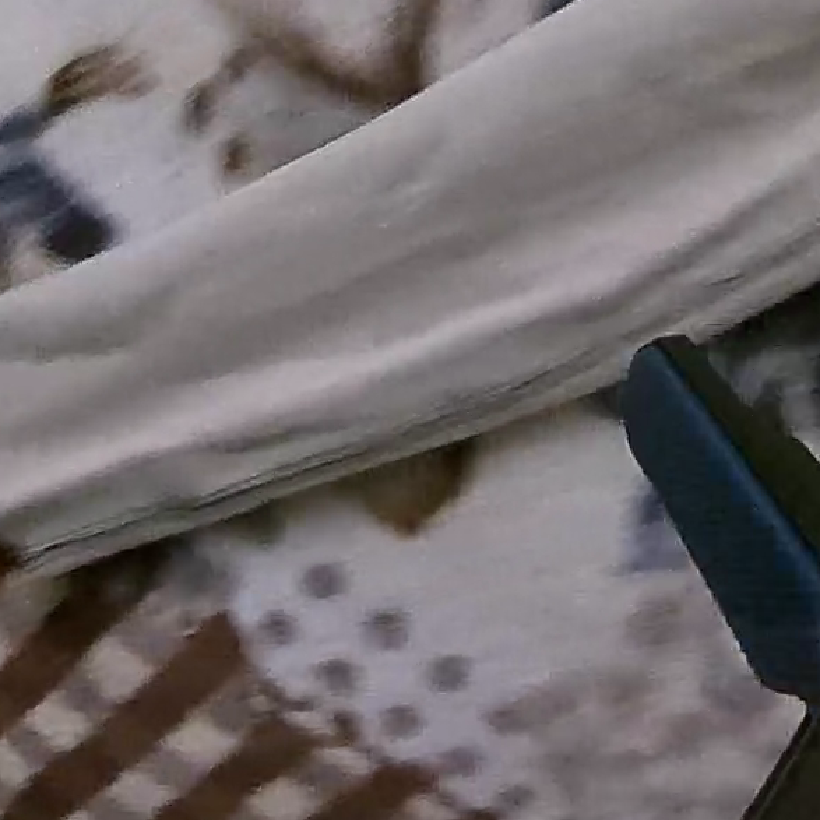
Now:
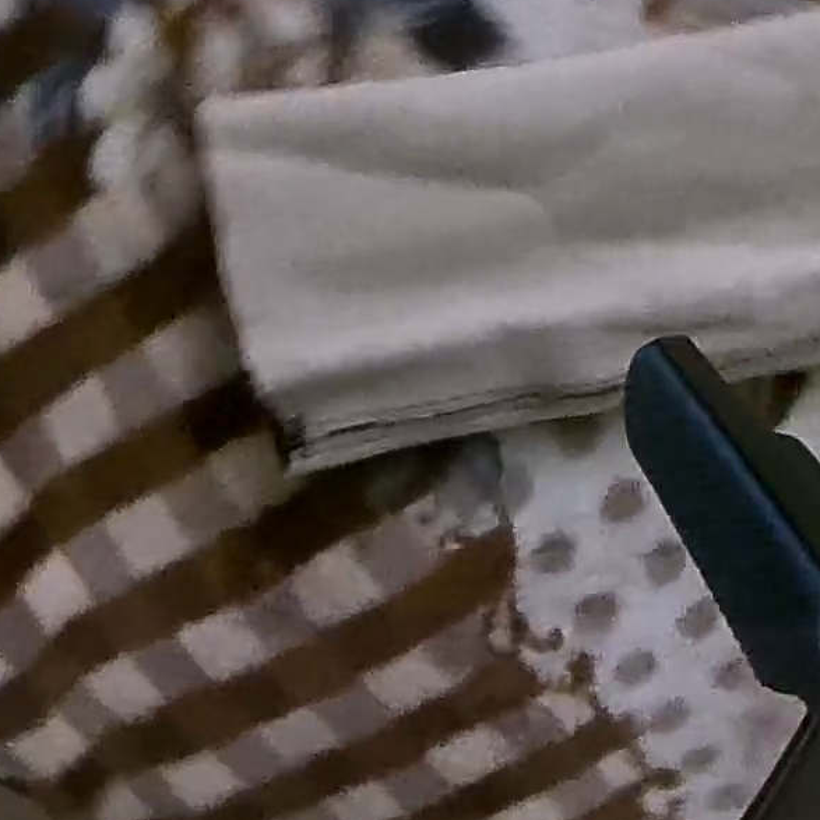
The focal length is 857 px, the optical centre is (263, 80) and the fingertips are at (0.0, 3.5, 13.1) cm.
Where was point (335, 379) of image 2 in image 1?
[22, 514]
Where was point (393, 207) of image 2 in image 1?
[37, 381]
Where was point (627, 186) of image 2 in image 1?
[202, 330]
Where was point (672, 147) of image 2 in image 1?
[232, 290]
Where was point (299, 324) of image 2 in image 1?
out of view
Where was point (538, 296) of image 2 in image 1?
[152, 431]
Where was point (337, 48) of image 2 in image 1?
out of view
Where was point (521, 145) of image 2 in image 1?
[118, 315]
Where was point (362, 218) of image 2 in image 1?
[19, 392]
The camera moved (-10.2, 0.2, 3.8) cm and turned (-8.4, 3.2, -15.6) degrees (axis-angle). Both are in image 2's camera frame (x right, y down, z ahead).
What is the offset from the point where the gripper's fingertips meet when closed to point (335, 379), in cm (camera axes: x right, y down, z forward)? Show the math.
Match in image 1: (22, 514)
Lens distortion: too large to triangulate
Depth ≈ 15.7 cm
Right of the camera ≈ 1.4 cm
Down from the camera ≈ 5.7 cm
From the fingertips = (right, down, depth) - fingertips = (1.4, 5.7, 15.7) - (0.0, 3.5, 13.1) = (1.4, 2.2, 2.6) cm
Between the fingers? no
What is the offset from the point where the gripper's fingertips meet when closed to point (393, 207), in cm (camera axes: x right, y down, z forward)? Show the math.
Match in image 1: (37, 381)
Lens distortion: large, but it mostly cancels out here
Without the rotation = (37, 381) rotated by (8.4, -3.2, 15.6) degrees = (-61, 176)
Shift in x = -61 - 393 = -454 px
Pixels from centre = -61 - 263 = -324 px
Depth = (focal length * move right - pixels from centre * move ahead) / shift = (857 * (-10.2) - (-324) * 3.8) / (-454) = (-8741.4 - (-1231.2)) / (-454) = -7510.2 / (-454) = 16.5 cm
Right of the camera = (x - centre x) * depth / focal length = (393 - 263) * 16.5 / 857 = 2.5 cm
Down from the camera = (y - centre y) * depth / focal length = (207 - 80) * 16.5 / 857 = 2.4 cm
From the fingertips = (right, down, depth) - fingertips = (2.5, 2.4, 16.5) - (0.0, 3.5, 13.1) = (2.5, -1.1, 3.4) cm
Between the fingers? no
